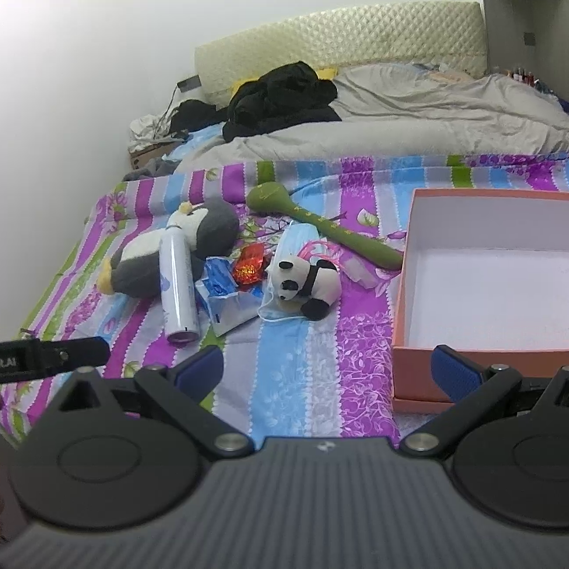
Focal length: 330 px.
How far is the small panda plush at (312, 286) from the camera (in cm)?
48.8
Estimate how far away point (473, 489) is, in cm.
4.4
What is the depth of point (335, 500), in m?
0.046
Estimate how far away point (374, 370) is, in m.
0.374
